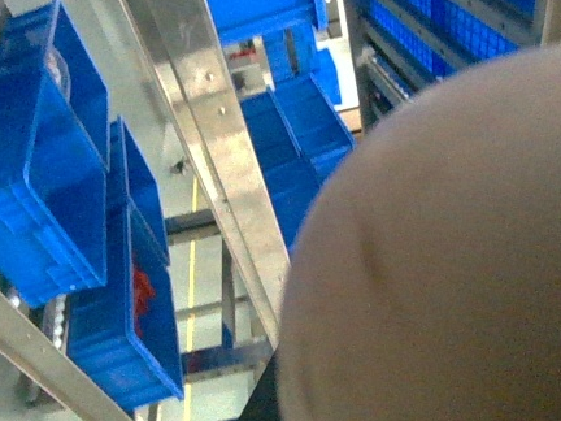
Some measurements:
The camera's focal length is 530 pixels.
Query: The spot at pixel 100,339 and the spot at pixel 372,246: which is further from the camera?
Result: The spot at pixel 100,339 is deeper.
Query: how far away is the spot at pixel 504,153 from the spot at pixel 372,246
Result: The distance is about 0.020 meters.
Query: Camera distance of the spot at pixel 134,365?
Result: Estimated at 1.297 meters.
